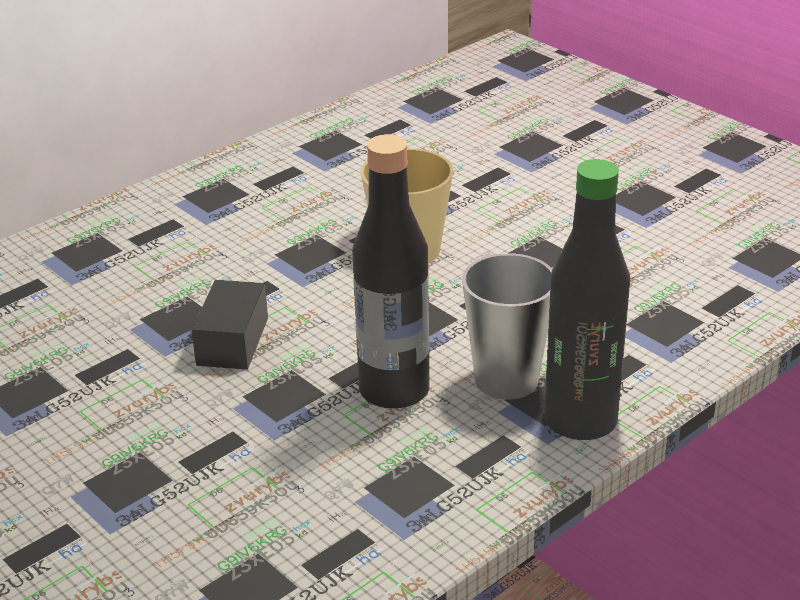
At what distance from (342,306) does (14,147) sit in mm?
456

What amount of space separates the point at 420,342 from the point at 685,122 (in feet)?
1.886

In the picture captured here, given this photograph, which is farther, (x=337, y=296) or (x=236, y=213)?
(x=236, y=213)

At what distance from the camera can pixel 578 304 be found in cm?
104.1

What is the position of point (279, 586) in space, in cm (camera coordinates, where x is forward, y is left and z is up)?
(99.0, 8.6, -20.4)

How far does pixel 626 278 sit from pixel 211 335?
1.184ft

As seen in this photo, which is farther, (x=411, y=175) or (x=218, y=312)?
(x=411, y=175)

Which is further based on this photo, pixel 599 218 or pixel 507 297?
pixel 507 297

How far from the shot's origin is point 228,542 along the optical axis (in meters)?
1.027

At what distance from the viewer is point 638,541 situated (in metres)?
2.093

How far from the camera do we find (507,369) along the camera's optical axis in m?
1.135

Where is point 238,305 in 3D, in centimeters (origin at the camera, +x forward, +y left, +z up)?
(121.1, 14.1, -0.5)

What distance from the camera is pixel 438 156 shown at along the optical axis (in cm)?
132.2

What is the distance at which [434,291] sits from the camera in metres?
1.291

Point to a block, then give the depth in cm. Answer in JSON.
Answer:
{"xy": [230, 324], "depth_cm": 118.8}

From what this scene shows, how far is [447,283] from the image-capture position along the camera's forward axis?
1301 millimetres

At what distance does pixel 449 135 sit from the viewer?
1.542m

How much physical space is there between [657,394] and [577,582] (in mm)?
1165
